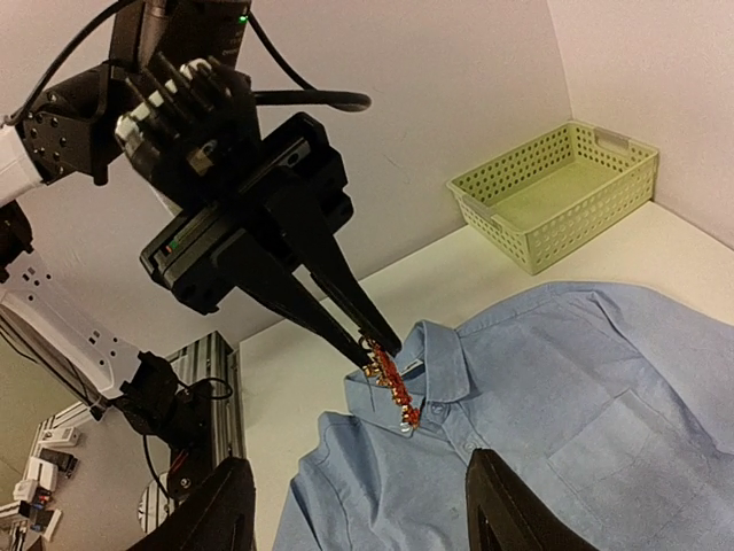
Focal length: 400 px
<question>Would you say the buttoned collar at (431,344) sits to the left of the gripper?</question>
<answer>No</answer>
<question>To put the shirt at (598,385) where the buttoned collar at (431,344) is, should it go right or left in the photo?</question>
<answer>Left</answer>
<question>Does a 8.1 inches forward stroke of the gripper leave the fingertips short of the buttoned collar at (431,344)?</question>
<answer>Yes</answer>
